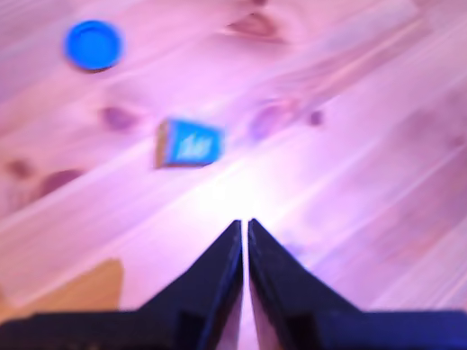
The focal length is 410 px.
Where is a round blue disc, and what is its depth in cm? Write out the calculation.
Pixel: (93, 44)
Edges: (65, 45), (122, 45)
Span in pixels = 122 − 65 = 57 px
True span ≈ 3.8 cm
Distance from the camera = focal length × true span ÷ span in pixels = 410 × 3.8 ÷ 57 = 27.3 cm
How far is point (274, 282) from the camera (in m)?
0.089
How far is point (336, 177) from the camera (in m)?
0.311
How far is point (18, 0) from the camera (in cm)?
28.2
